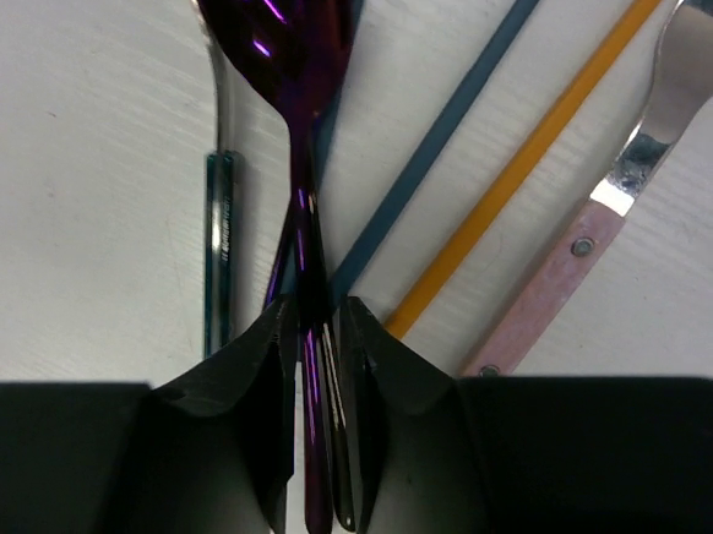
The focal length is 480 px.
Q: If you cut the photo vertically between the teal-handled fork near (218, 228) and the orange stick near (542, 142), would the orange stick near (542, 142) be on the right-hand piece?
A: Yes
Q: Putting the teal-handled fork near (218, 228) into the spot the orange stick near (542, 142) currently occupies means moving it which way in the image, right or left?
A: Right
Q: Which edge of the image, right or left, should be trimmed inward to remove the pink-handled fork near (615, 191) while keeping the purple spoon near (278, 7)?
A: Right
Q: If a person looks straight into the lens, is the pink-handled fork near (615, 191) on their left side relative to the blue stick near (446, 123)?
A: Yes
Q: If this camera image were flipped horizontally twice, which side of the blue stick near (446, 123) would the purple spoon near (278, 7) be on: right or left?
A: Left
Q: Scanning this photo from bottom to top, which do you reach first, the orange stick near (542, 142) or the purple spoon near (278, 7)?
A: The orange stick
